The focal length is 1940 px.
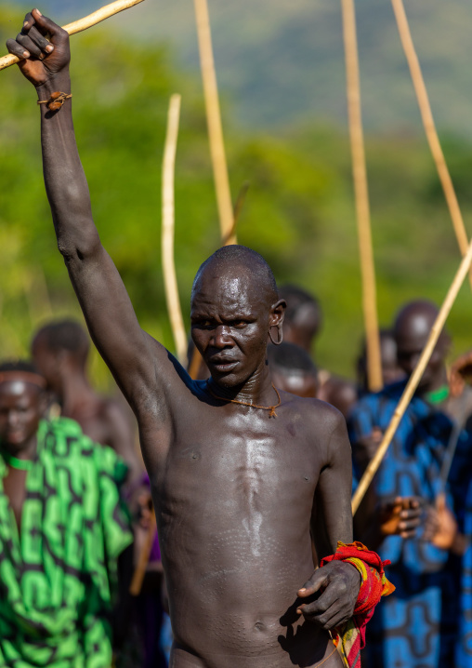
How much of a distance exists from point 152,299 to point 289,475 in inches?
2021

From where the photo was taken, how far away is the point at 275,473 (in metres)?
5.18

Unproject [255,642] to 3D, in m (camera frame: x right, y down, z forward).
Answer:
(0.05, 0.79, 4.99)

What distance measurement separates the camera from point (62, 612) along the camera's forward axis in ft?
29.6

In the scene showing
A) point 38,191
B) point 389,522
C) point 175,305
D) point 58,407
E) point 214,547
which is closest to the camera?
point 214,547

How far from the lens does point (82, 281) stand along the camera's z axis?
486cm

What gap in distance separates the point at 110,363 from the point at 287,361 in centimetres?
404

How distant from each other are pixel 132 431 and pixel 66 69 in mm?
7841

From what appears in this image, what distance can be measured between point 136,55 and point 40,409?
46687 millimetres

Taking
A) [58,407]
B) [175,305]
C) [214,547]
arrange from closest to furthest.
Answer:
[214,547] → [175,305] → [58,407]

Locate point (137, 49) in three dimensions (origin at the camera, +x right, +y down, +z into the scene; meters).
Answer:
(-2.86, -8.20, 56.16)

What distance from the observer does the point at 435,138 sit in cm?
923

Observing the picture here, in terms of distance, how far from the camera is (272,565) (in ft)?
16.6

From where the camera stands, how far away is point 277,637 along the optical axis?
5.03 metres

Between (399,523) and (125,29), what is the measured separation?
59125 mm

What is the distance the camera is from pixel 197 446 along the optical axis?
16.9ft

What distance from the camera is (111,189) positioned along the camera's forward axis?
4866 centimetres

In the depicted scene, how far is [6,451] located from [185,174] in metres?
52.3

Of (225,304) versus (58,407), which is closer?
(225,304)

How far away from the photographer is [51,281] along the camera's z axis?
4806 centimetres

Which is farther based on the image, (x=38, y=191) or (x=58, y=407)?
(x=38, y=191)

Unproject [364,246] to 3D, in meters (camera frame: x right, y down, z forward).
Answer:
(0.68, -0.46, 10.23)

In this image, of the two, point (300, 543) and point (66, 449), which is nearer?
point (300, 543)
